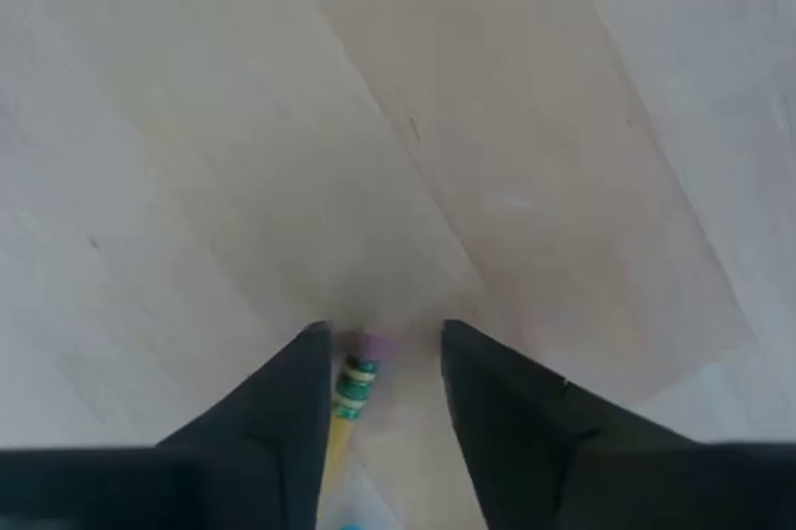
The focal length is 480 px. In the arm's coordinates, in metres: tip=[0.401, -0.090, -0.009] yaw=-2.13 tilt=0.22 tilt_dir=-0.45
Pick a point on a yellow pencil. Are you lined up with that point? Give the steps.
Yellow pencil: at (354, 390)
Going straight down, the gripper lands at: (389, 346)
Offset right in the image ~ -0.008 m
Offset up in the image ~ -0.006 m
Image right, in the arm's axes = (cos(yaw), sin(yaw)) = (cos(-2.13), sin(-2.13)) = (-0.531, -0.848)
Image up, in the arm's axes = (-sin(yaw), cos(yaw)) = (0.848, -0.531)
Move = offset right * image right + offset up * image up = -0.008 * (-0.531, -0.848) + (-0.006) * (0.848, -0.531) = (-0.001, 0.010) m
Target = tip + move = (0.401, -0.090) + (-0.001, 0.010) = (0.400, -0.080) m
Length of the move = sqrt((-0.001)**2 + 0.010**2) = 0.010 m
Lined up (within 0.02 m)? 0.010 < 0.02, so yes
